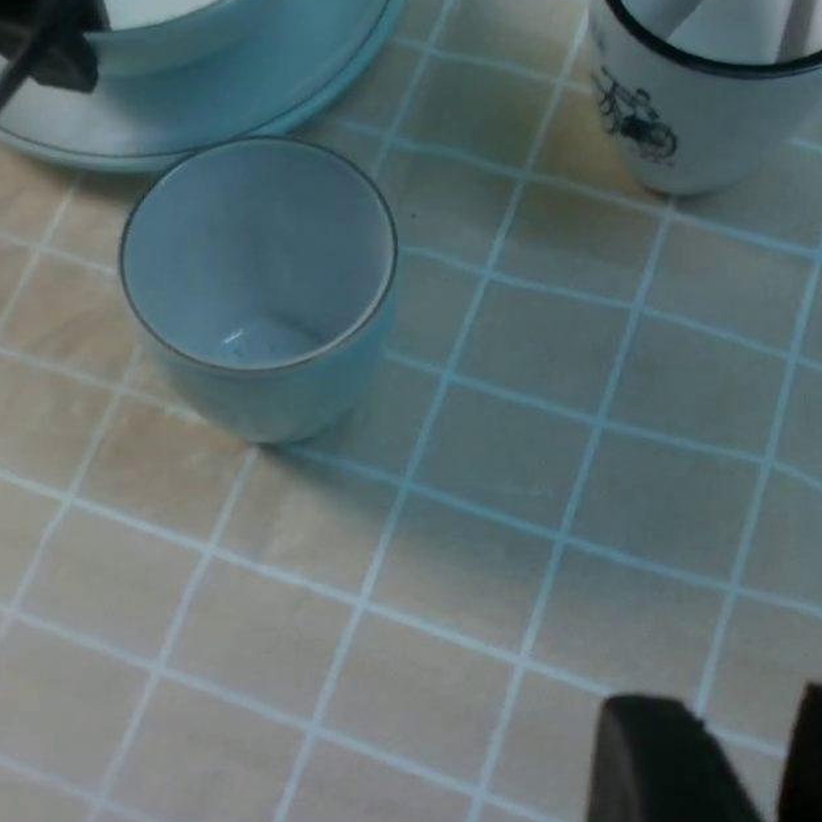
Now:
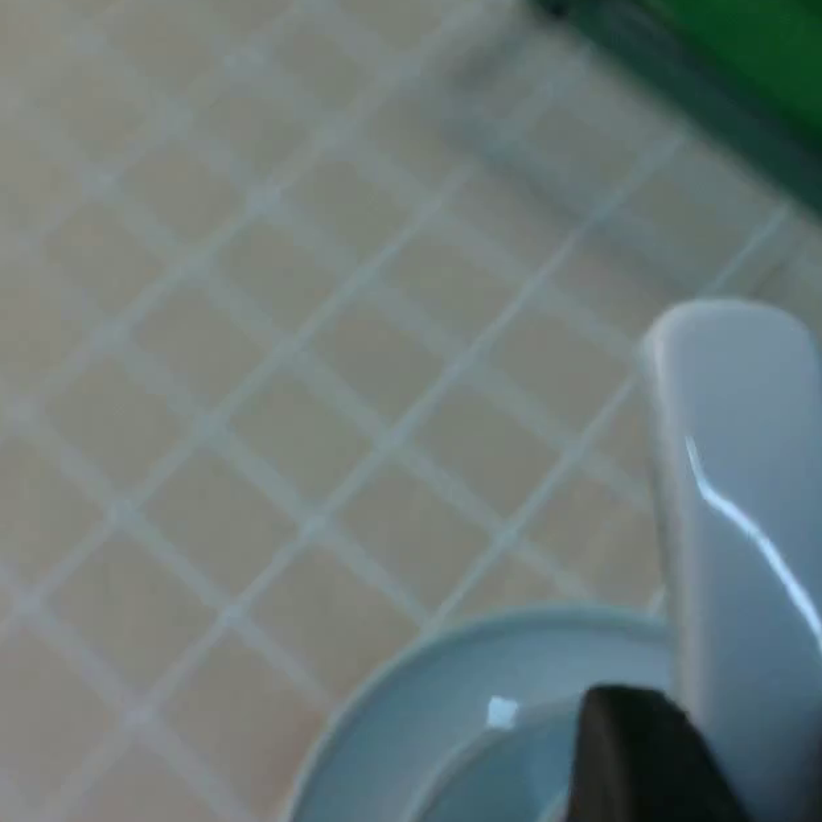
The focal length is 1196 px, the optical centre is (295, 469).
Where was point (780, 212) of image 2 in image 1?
out of view
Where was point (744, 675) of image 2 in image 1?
out of view
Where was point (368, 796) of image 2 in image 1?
out of view
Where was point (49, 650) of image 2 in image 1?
out of view
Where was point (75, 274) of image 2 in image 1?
out of view
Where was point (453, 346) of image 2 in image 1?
out of view
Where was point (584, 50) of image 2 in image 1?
out of view
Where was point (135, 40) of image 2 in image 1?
out of view
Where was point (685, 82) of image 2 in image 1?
out of view
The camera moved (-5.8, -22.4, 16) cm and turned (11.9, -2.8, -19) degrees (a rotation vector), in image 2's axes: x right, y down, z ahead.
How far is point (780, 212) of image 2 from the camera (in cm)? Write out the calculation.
Match in image 1: out of view, so can't triangulate
Depth by eye ≈ 47.5 cm
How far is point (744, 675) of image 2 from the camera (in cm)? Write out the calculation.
Match in image 1: out of view, so can't triangulate
Depth by eye ≈ 10.9 cm
